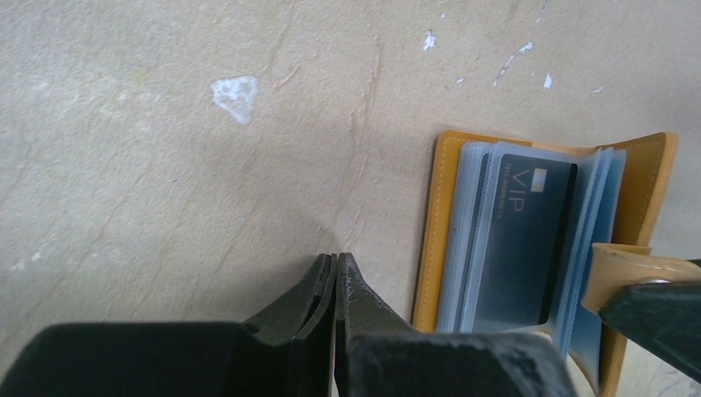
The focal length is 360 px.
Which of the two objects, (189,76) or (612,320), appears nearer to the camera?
(612,320)

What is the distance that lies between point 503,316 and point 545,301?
2.4cm

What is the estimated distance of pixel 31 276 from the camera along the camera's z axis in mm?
117

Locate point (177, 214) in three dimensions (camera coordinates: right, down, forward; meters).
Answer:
(-0.066, 0.005, 0.130)

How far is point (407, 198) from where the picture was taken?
16.1 cm

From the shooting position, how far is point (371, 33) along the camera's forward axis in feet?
0.473

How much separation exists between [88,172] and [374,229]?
0.108 m

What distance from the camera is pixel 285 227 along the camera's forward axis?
0.474 feet

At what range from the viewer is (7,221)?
0.371 feet

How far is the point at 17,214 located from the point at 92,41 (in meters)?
0.061

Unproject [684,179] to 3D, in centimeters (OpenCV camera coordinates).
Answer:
(21.6, -1.4, 23.0)

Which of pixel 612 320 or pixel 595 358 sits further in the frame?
pixel 595 358

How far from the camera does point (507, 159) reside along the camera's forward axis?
0.519 feet

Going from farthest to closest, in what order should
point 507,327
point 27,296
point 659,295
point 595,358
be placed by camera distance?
point 507,327, point 595,358, point 27,296, point 659,295

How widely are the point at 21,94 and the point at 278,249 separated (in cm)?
9.6

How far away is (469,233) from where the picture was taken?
0.531 feet

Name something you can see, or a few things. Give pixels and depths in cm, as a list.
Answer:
- dark credit card (522, 241): 16.9 cm

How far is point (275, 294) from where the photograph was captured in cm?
14.7
